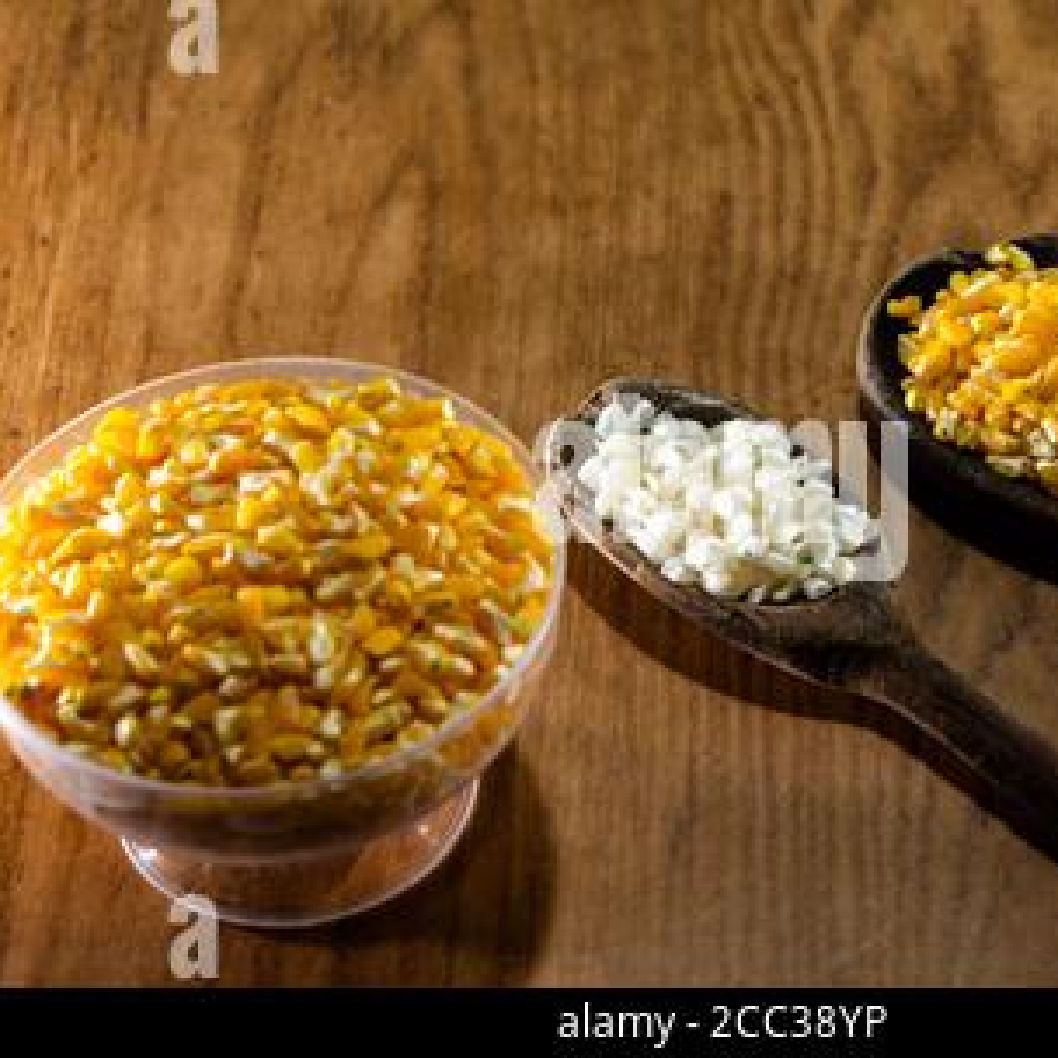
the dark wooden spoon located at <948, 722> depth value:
62.6 cm
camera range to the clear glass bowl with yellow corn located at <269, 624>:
57.4 cm
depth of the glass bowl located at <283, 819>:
57.2 cm
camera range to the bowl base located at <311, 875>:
61.6 cm
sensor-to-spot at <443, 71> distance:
79.6 cm
